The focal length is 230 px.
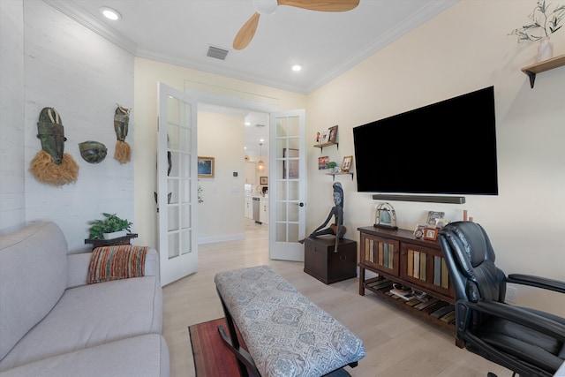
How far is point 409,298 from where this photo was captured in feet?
7.09

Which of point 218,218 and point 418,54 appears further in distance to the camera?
point 218,218

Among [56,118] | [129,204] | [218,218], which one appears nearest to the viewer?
[56,118]

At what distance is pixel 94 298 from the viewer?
4.78 ft

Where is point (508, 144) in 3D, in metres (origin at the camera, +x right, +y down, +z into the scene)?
(1.71, -0.33, 1.73)

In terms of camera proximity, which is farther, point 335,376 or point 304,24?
point 304,24

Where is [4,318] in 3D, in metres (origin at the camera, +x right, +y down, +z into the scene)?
(-1.19, 0.56, 0.98)

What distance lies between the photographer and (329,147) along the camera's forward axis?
3518 millimetres

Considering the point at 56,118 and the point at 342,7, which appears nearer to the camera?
the point at 342,7

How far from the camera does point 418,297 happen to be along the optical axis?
7.04 ft

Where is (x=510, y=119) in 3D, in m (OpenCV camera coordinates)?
(1.71, -0.52, 1.72)

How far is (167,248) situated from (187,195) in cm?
72

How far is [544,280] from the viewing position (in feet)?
4.25

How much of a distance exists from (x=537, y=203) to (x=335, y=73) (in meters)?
2.68

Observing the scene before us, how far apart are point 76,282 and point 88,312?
0.57 meters

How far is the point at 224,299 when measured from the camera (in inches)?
59.8

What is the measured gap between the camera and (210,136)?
502 centimetres

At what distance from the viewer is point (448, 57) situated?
6.83 feet

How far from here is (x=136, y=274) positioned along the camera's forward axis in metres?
1.82

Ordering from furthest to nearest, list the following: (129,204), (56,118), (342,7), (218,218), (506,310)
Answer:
1. (218,218)
2. (129,204)
3. (56,118)
4. (342,7)
5. (506,310)

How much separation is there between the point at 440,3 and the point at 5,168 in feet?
12.4

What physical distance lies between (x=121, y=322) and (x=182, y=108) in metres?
2.60

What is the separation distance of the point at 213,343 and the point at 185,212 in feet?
5.85
